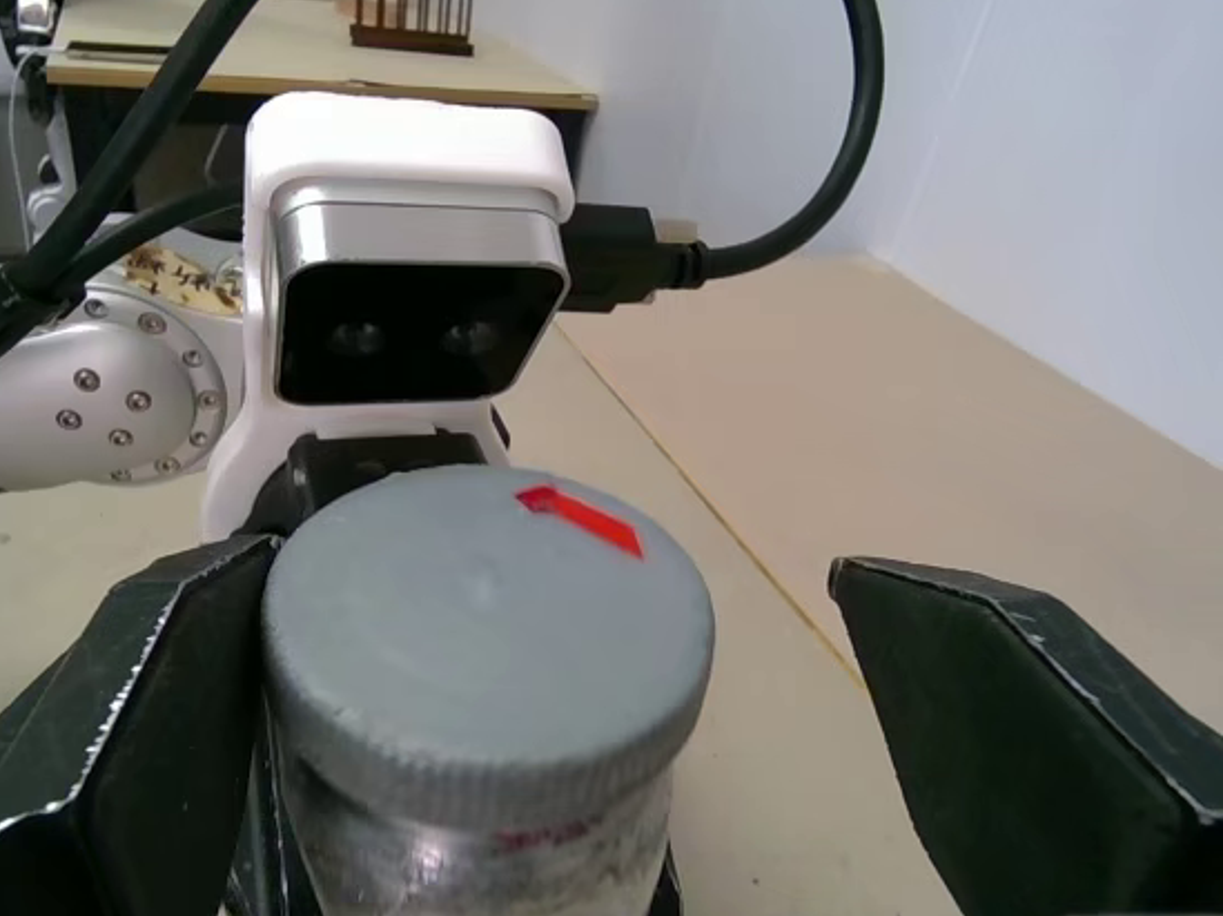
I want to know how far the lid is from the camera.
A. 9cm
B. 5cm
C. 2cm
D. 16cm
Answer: A. 9cm
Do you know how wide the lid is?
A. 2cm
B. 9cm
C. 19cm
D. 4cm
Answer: D. 4cm
